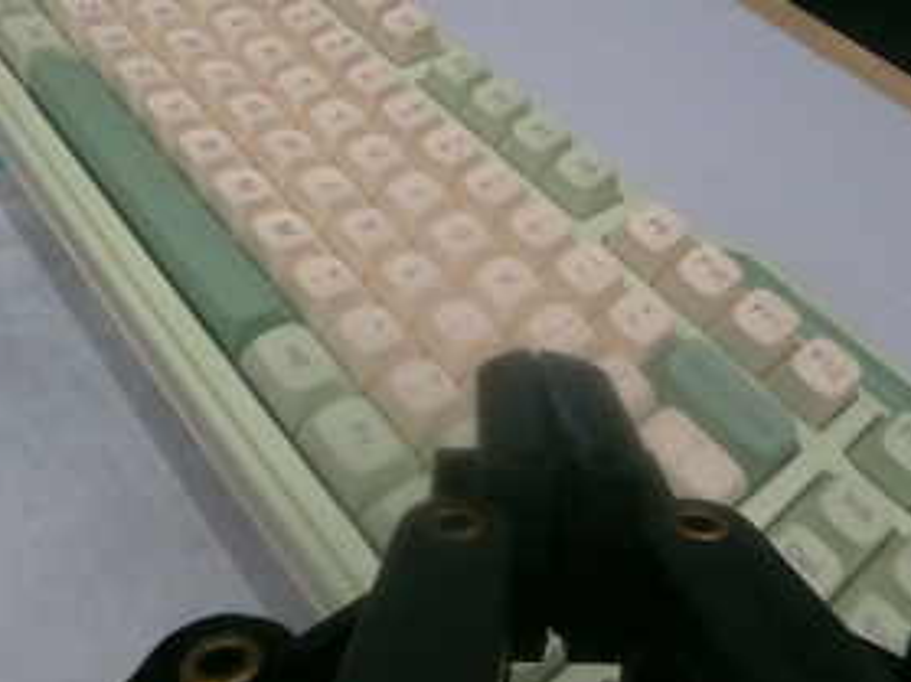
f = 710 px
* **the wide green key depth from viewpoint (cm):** 16.4
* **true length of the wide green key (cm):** 3.5
